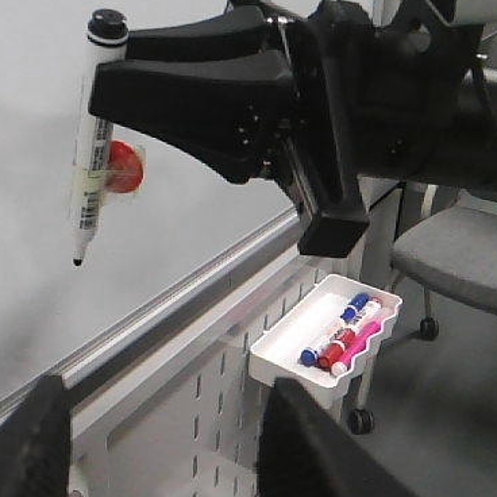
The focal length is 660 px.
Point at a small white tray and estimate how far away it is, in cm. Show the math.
Position in the image: (274, 354)
Opposite edges: (291, 310), (364, 366)
Size in pixels = √((364 - 291)² + (366 - 310)²) = 92 px
Physical size ≈ 9.6 cm
Distance = focal length × physical size / size in pixels = 660 × 9.6 / 92 = 68.9 cm
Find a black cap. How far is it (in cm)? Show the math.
Position in the image: (107, 24)
Opposite edges: (88, 24), (124, 24)
Size in pixels = 124 - 88 = 36 px
Physical size ≈ 1.3 cm
Distance = focal length × physical size / size in pixels = 660 × 1.3 / 36 = 23.8 cm
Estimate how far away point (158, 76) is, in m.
0.245
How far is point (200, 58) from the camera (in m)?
0.267
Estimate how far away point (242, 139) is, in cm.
26.3
